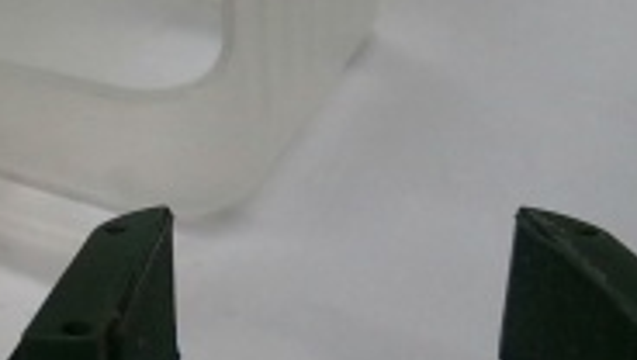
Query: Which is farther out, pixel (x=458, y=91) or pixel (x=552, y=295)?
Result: pixel (x=458, y=91)
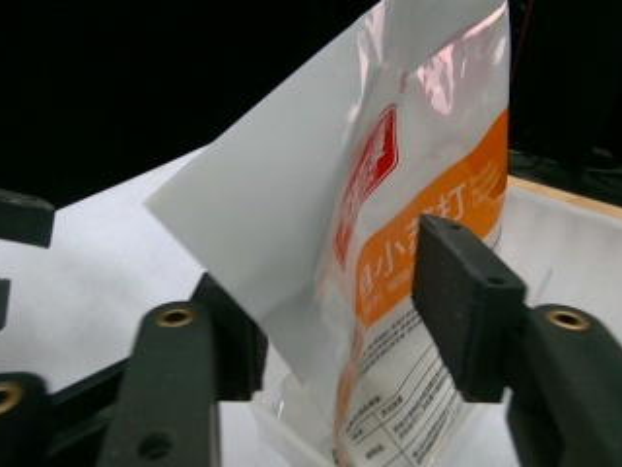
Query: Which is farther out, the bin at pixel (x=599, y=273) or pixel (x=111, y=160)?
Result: pixel (x=111, y=160)
